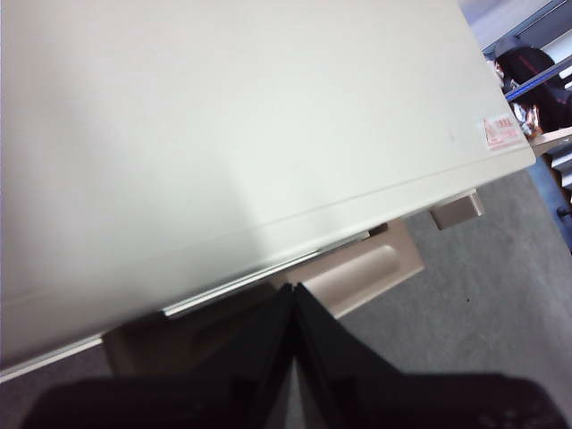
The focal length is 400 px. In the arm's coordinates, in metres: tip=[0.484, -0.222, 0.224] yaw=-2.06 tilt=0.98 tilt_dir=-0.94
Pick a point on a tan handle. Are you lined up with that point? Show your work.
Tan handle: pixel (358, 268)
Spot straight below the gripper: (295, 312)
Gap right in the picture ≈ 0.037 m
Gap up in the picture ≈ 0.026 m
Picture right, in the arm's axes = (cos(yaw), sin(yaw)) = (cos(-2.06), sin(-2.06)) = (-0.470, -0.883)
Picture up, in the arm's axes = (-sin(yaw), cos(yaw)) = (0.883, -0.470)
Move = gap right * picture right + gap up * picture up = 0.037 * (-0.470, -0.883) + 0.026 * (0.883, -0.470) = (0.006, -0.045) m
New position = tip + move = (0.484, -0.222) + (0.006, -0.045) = (0.490, -0.267) m
Distance to move = sqrt(0.006^2 + (-0.045)^2) = 0.045 m
Lined up (within 0.02 m)? 0.045 >= 0.02, so no
